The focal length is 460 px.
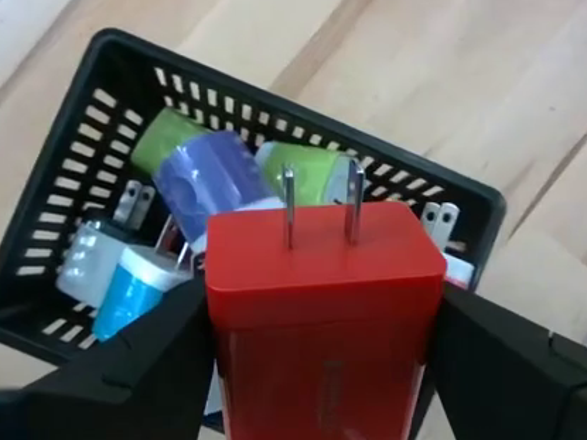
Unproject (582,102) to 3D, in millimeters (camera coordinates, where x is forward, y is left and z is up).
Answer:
(220, -137, 56)

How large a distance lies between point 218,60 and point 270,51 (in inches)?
0.96

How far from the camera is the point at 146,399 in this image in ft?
0.200

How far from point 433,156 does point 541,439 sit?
0.538ft

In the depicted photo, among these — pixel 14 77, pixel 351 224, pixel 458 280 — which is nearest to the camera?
pixel 351 224

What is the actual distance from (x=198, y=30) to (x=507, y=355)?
0.188 meters

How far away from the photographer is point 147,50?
0.150m

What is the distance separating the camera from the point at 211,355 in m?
0.093

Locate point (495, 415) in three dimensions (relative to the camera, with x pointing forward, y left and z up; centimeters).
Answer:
(7.6, -3.3, -3.2)

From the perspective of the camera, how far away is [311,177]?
15.7 cm

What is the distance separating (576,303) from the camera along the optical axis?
0.218 meters

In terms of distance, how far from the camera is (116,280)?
0.519 feet

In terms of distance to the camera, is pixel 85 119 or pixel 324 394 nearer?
pixel 324 394

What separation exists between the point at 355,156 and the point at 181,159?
0.060 meters

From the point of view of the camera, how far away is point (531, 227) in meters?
0.217

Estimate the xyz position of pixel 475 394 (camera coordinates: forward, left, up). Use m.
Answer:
(0.081, -0.032, -0.030)

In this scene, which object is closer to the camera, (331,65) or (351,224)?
(351,224)

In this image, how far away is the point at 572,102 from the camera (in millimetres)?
219

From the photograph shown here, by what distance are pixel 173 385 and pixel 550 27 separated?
9.30 inches

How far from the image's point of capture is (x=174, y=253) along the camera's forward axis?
177 millimetres

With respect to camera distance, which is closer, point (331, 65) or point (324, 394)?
point (324, 394)

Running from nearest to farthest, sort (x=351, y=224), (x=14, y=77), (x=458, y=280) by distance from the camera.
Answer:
1. (x=351, y=224)
2. (x=458, y=280)
3. (x=14, y=77)

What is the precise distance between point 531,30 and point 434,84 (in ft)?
0.178
